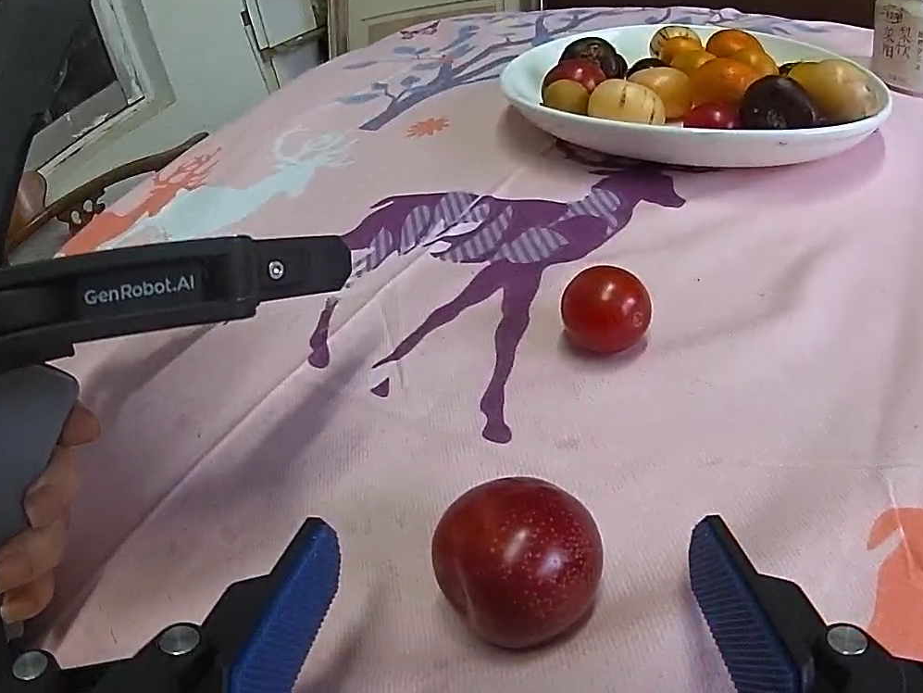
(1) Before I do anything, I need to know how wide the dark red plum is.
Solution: roughly 3.7 centimetres
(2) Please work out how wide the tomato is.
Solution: roughly 3.1 centimetres
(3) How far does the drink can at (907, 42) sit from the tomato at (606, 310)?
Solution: roughly 40.9 centimetres
